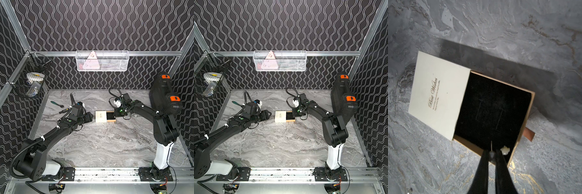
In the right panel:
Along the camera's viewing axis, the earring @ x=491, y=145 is 13.2cm out.
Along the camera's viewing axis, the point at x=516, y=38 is 13.6cm out.
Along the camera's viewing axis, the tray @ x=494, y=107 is 13.3cm out.
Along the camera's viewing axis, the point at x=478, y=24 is 15.7cm out.
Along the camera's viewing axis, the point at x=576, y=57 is 11.1cm out.
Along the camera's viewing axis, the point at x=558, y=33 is 11.6cm out.
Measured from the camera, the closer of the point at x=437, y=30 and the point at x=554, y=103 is the point at x=554, y=103.
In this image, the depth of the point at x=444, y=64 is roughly 14.1cm.
